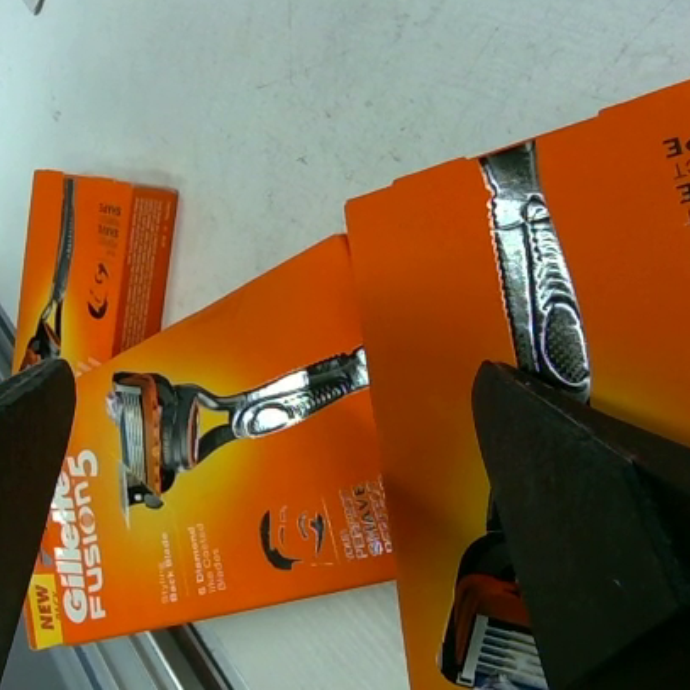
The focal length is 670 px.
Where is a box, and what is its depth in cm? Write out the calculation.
Location: (219, 490)
Opposite edges: (166, 329), (221, 612)
Size in the image = sqrt((221 - 166)^2 + (612 - 329)^2) = 288 px
Physical size: about 9.7 cm
Distance = focal length * physical size / size in the image = 670 * 9.7 / 288 = 22.6 cm
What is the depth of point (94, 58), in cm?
36.7
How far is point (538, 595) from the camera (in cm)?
11.3
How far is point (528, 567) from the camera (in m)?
0.117
